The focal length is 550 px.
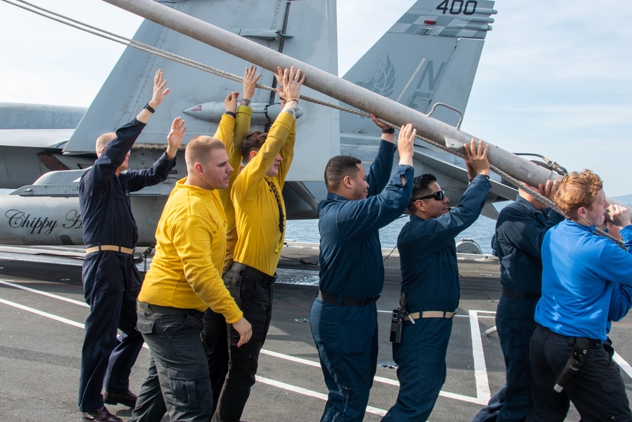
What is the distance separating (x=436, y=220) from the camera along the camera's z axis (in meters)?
3.22

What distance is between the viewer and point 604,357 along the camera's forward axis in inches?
111

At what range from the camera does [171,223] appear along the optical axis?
9.82 feet

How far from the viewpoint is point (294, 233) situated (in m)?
32.6

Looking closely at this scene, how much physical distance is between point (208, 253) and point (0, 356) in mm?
3263

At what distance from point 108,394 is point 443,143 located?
3029 millimetres

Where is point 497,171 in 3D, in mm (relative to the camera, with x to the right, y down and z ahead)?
(1081, -237, 3220)

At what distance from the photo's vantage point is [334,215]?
10.5 ft

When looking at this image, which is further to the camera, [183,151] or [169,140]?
[183,151]

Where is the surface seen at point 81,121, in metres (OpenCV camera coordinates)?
(-3.50, -1.34, 8.30)

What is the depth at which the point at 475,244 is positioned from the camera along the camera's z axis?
1574 cm

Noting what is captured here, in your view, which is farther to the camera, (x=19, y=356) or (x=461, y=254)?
(x=461, y=254)

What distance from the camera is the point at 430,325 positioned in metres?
3.27

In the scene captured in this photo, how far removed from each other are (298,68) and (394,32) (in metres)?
8.23

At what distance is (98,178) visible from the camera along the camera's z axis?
12.9 ft

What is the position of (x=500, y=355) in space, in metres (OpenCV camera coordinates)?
(2.00, 1.56, 5.87)

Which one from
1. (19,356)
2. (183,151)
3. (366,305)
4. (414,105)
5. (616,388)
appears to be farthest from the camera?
(414,105)

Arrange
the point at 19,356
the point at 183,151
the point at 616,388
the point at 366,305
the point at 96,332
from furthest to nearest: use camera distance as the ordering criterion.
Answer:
the point at 183,151
the point at 19,356
the point at 96,332
the point at 366,305
the point at 616,388

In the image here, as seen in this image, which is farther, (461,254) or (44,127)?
(461,254)

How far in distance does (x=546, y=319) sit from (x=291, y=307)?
5143 millimetres

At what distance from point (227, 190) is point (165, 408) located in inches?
56.5

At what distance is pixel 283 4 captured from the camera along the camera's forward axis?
27.2ft

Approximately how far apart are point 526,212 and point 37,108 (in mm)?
11185
